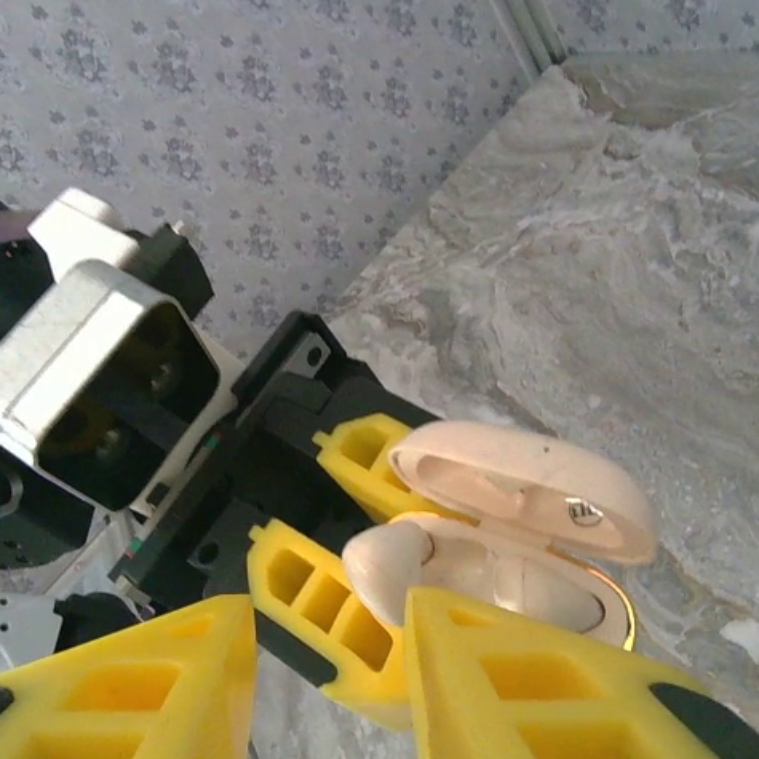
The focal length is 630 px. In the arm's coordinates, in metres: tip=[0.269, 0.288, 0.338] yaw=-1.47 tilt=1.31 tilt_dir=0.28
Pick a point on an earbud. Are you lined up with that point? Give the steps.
Earbud: at (389, 563)
Spot straight below the gripper: below the picture
Offset right in the picture ≈ 0.002 m
Offset up in the picture ≈ 0.017 m
Picture right, in the arm's axes = (cos(yaw), sin(yaw)) = (cos(-1.47), sin(-1.47)) = (0.101, -0.995)
Picture up, in the arm's axes = (-sin(yaw), cos(yaw)) = (0.995, 0.101)
Move = offset right · picture right + offset up · picture up = 0.002 · (0.101, -0.995) + 0.017 · (0.995, 0.101) = (0.017, 0.000) m
Target = tip + move = (0.269, 0.288) + (0.017, 0.000) = (0.286, 0.288) m
Distance to move = √(0.017² + 0.000²) = 0.017 m
Lined up (within 0.02 m)? 0.017 < 0.02, so yes
